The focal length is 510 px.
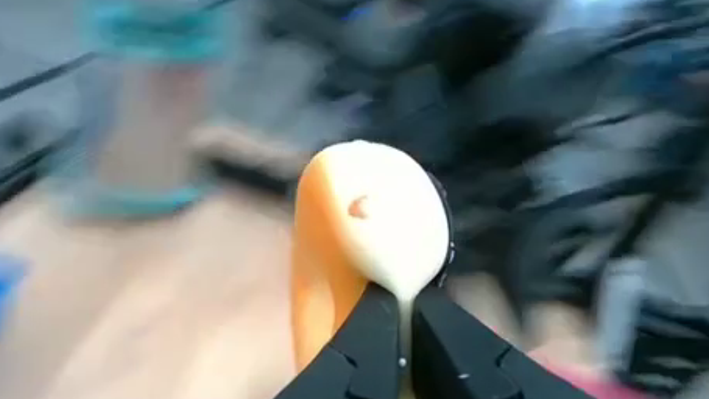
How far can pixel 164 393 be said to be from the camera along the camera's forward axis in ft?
1.332

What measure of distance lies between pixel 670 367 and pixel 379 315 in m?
0.860

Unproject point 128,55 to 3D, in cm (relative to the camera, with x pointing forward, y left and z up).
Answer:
(47.8, 21.4, 13.6)

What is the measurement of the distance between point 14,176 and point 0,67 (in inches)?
94.62

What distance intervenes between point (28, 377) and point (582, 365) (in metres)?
0.596

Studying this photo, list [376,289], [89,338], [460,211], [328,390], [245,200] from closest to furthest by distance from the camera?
[328,390] → [376,289] → [460,211] → [89,338] → [245,200]

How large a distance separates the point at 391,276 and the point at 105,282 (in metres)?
0.461

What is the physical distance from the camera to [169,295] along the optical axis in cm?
49.7

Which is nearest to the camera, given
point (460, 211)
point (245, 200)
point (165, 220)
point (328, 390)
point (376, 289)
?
point (328, 390)

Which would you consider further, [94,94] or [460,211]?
[94,94]

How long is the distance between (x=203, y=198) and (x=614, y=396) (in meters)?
0.522

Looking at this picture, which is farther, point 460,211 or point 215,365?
point 215,365

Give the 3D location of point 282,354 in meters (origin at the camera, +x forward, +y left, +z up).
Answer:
(0.483, 0.069, -0.150)

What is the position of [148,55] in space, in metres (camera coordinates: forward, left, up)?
(0.484, 0.197, 0.138)

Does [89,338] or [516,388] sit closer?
[516,388]

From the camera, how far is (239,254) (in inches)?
23.01

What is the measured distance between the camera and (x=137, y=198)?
0.563m

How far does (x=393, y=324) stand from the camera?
0.274 feet

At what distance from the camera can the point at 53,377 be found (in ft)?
1.260

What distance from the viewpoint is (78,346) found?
41.4cm

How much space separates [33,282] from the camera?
17.76 inches

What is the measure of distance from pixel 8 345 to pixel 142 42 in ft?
0.939

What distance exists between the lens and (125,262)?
0.512 meters
